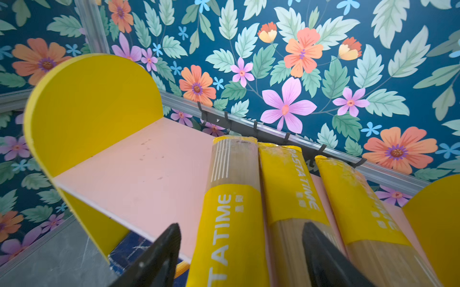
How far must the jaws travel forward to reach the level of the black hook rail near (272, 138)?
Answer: 30.3 centimetres.
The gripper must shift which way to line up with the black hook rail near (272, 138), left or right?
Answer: Right.
